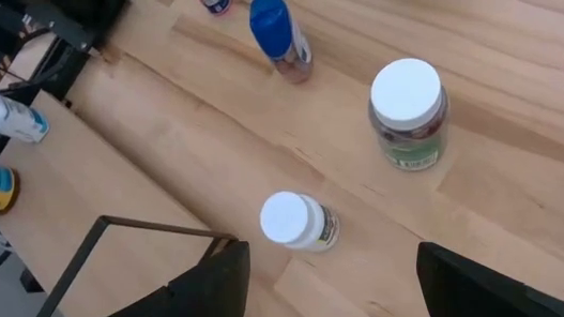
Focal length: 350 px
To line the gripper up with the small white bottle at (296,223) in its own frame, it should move 1.7 centimeters to the left and 6.5 centimeters down.
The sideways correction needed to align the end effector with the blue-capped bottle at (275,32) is 3.9 centimeters to the left.
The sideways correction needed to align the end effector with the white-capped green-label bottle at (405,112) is 6.1 centimeters to the right.
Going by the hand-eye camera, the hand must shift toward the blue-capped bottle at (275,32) up.
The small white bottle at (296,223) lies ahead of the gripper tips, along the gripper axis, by 16.4 centimeters.
